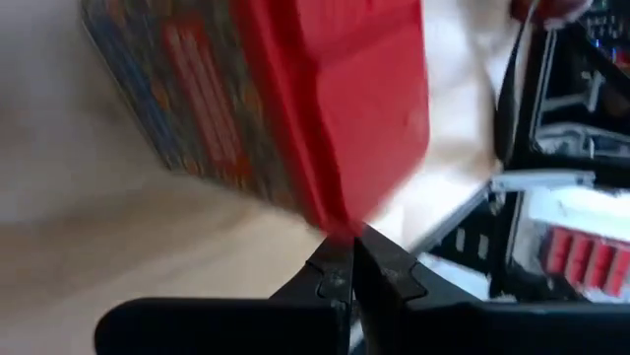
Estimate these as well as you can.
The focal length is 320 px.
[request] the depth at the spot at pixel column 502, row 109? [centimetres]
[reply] The spot at pixel column 502, row 109 sits about 40.5 centimetres away.
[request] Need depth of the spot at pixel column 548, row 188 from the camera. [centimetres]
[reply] Roughly 50.9 centimetres from the viewpoint.
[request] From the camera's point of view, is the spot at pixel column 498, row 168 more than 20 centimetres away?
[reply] Yep.
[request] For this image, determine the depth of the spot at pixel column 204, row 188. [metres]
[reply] That's 0.132 metres.
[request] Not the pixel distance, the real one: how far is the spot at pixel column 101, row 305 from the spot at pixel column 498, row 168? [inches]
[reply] Roughly 20.7 inches in a straight line.
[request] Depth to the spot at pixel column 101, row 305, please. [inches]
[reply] The depth is 4.4 inches.
